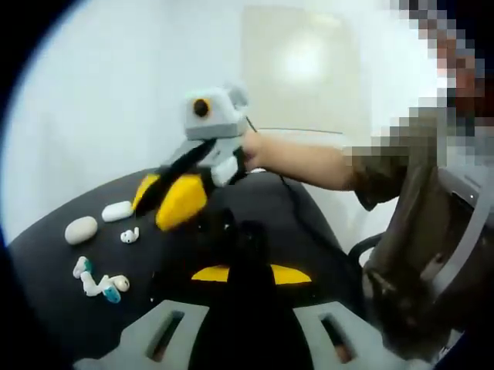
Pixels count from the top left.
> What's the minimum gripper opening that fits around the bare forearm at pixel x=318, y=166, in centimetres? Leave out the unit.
6.4
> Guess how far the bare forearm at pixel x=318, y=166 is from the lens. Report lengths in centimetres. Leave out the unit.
26.0
